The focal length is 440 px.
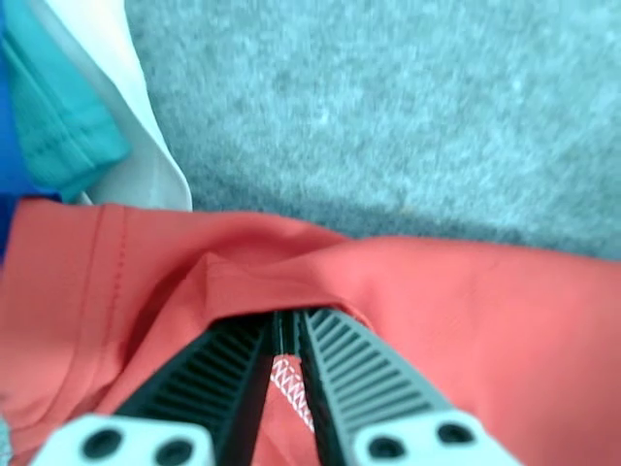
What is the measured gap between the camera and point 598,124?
0.151 meters

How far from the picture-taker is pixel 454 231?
15.7cm

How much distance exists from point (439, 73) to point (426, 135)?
0.066 ft

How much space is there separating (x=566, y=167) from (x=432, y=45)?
63 mm

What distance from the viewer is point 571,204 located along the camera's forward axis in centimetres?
15.7

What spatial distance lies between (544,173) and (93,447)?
0.507 ft

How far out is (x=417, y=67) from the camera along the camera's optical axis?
0.146m

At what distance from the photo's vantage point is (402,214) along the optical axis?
0.508ft

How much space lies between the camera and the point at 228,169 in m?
0.150

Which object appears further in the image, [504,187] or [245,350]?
[504,187]

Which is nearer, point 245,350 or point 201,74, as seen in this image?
point 245,350

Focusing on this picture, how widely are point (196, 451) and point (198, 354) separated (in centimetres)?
2.7

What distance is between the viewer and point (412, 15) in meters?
0.142

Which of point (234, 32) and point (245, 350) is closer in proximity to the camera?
point (245, 350)

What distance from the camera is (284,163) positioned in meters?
0.150

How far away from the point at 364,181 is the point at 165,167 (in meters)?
0.066

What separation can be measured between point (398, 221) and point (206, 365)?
8.8 centimetres

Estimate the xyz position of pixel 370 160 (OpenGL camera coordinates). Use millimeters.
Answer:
(23, 24, -151)

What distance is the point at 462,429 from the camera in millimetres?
74

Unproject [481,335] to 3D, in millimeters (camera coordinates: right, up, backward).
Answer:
(61, -36, -149)

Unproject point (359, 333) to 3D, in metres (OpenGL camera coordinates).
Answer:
(0.013, -0.024, -0.102)
